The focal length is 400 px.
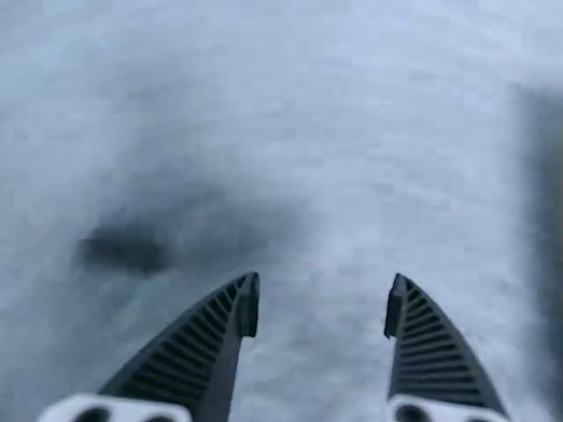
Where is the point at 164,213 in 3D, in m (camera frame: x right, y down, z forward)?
(-0.065, 0.001, 0.204)

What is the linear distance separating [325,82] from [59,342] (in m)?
0.19

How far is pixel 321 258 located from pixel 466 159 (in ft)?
0.32

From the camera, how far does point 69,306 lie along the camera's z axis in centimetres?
18.9

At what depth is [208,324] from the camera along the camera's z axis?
0.10 meters

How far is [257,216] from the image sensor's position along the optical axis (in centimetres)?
20.2

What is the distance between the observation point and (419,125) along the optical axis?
0.720 feet

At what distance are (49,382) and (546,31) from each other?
0.33 m

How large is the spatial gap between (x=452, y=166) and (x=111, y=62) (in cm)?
20.3

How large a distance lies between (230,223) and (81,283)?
77 mm

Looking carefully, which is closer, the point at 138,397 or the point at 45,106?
the point at 138,397

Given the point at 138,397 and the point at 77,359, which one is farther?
the point at 77,359

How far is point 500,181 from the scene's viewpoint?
0.21 metres

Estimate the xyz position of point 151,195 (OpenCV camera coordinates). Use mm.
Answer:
(-73, -8, 207)

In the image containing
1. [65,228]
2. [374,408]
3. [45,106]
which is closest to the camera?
[374,408]

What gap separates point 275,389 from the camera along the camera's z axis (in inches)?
6.97

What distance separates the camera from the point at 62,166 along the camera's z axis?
0.697ft

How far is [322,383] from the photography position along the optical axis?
17.7cm

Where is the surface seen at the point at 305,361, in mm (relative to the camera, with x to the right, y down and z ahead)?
(6, 68, 180)

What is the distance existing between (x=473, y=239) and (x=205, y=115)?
0.16 metres

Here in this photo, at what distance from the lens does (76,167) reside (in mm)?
212

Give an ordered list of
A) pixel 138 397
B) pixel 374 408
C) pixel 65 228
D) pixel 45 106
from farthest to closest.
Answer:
pixel 45 106 → pixel 65 228 → pixel 374 408 → pixel 138 397

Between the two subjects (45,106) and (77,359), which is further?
(45,106)
